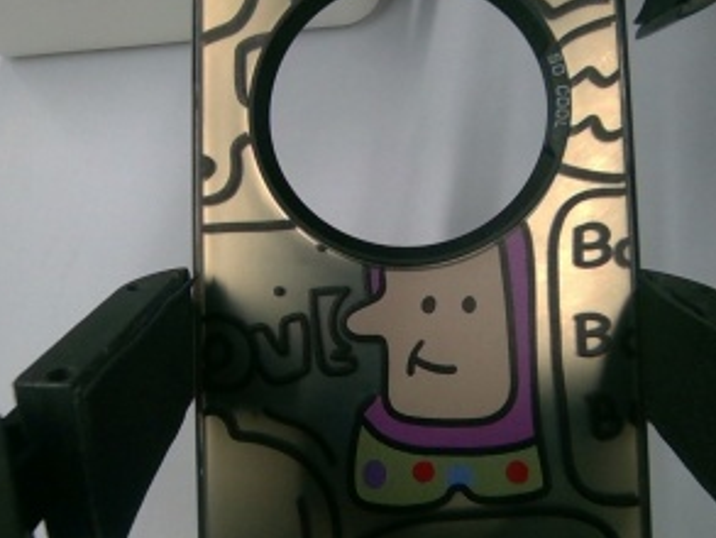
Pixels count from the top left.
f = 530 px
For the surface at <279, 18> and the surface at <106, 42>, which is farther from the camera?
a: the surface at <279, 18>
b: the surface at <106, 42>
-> b: the surface at <106, 42>
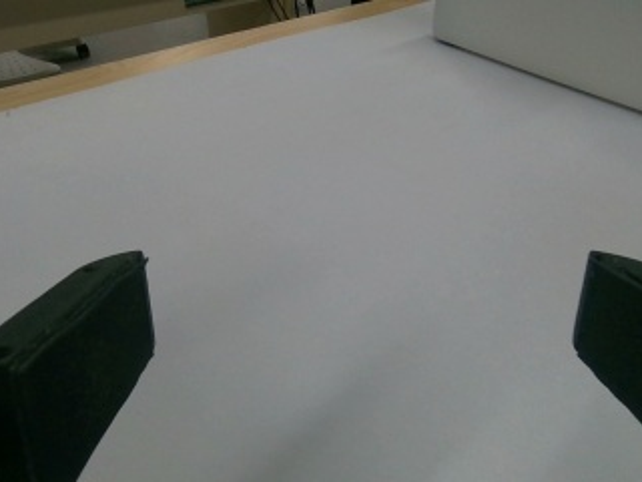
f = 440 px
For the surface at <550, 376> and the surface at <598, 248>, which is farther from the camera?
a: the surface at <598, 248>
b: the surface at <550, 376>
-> a: the surface at <598, 248>
